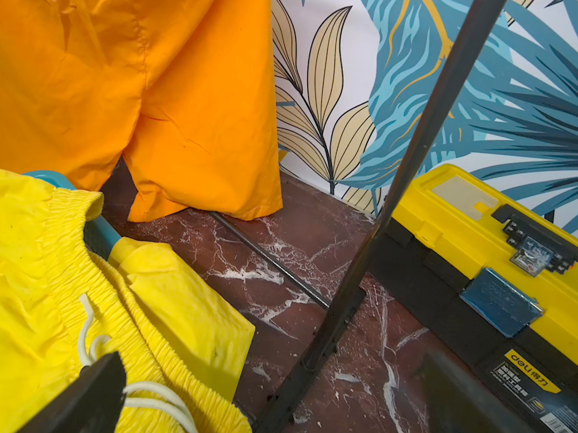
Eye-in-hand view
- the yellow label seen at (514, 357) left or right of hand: right
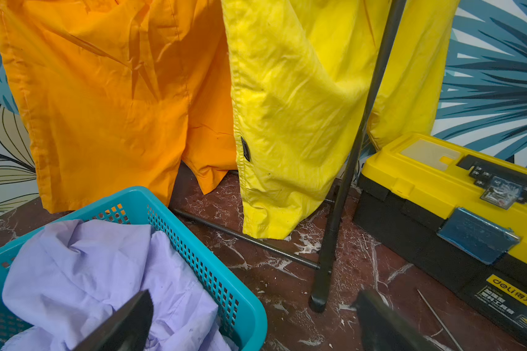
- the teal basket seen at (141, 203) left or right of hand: left
